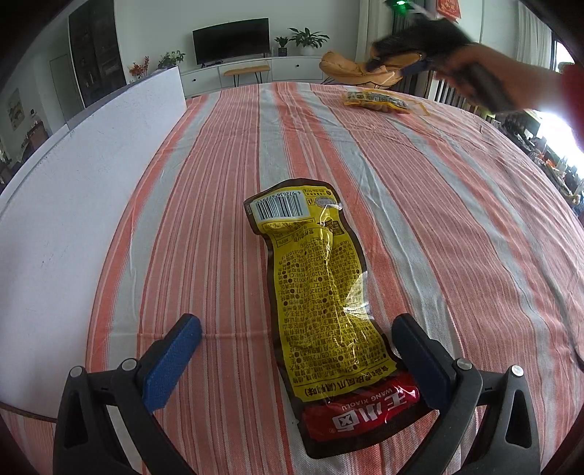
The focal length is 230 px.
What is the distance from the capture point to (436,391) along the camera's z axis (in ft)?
0.209

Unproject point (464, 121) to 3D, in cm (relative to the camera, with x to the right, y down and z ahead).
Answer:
(35.0, -28.2, 32.6)

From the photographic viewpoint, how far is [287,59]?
177.9 centimetres

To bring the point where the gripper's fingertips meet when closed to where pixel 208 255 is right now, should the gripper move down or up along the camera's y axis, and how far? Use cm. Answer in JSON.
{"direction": "up", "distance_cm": 3.4}

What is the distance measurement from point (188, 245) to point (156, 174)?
13.9cm

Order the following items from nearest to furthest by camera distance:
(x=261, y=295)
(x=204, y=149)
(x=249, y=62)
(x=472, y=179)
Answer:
(x=261, y=295) → (x=472, y=179) → (x=204, y=149) → (x=249, y=62)

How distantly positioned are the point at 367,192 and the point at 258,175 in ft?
0.331

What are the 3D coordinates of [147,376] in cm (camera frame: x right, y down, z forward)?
(-5.7, 4.5, 6.1)

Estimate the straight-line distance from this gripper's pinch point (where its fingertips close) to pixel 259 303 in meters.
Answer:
0.025

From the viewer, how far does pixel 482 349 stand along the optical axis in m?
0.102

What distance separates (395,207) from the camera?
175 millimetres

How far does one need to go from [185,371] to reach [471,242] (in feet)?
0.738

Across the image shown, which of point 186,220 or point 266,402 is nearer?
point 266,402

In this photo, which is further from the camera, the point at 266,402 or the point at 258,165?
the point at 258,165

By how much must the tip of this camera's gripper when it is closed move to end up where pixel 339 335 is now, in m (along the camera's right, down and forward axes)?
(0.018, 0.003, -0.031)

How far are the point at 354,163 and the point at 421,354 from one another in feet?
0.604

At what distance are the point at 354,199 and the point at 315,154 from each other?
7.4cm

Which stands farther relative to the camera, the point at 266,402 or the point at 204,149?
the point at 204,149

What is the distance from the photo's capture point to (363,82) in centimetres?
123.5

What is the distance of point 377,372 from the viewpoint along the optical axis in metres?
0.091

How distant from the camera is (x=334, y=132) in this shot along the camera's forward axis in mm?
242

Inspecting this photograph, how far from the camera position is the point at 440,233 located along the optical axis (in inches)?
6.13

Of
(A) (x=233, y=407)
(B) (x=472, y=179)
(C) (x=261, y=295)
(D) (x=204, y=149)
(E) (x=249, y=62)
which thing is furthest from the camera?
(E) (x=249, y=62)

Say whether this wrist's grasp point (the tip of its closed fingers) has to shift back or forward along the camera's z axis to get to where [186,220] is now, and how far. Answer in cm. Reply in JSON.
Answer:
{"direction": "forward", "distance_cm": 4.4}

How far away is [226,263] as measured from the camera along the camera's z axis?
0.497ft

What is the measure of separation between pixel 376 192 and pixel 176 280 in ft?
0.576

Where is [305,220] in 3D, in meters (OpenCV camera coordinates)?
(0.003, -0.020, 0.132)
